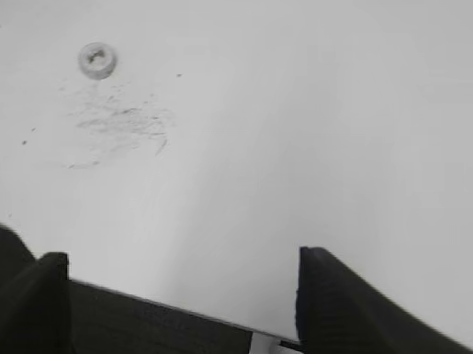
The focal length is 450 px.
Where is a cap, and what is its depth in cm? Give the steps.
Pixel: (95, 60)
Edge pixels: (78, 61), (116, 61)
Apparent size = 116 - 78 = 38 px
Actual size ≈ 3.1 cm
Distance = focal length × actual size / apparent size = 450 × 3.1 / 38 = 36.7 cm
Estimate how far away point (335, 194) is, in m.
0.353
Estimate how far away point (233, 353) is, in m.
1.115
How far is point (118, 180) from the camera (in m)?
0.351
